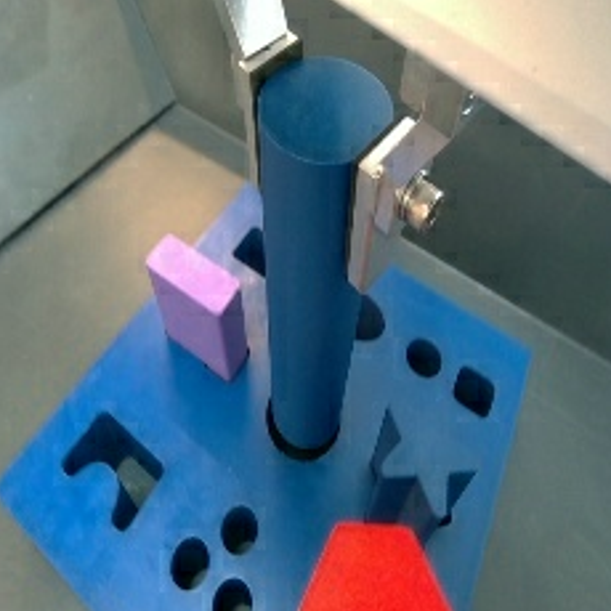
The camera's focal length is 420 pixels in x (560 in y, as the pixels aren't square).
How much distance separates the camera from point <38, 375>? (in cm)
Point <38, 375> sits about 30.4 centimeters away.
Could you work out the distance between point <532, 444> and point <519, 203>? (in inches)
Estimated: 5.3 inches.
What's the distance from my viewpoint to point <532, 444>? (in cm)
29.3 centimeters.
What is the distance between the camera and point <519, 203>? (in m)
Maybe 0.317 meters.
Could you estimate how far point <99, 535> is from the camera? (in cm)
It's about 20.8 centimeters away.
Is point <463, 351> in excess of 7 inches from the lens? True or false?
true
